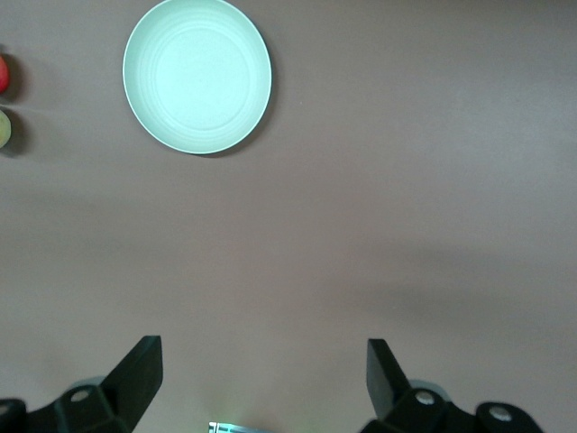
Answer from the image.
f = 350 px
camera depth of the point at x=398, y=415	9.6cm
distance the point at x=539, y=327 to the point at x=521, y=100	38.3cm
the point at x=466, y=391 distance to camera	62.6cm
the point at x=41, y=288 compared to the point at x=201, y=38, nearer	The point at x=201, y=38
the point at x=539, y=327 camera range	59.6cm
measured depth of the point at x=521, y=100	52.7cm
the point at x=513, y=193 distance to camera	55.5cm
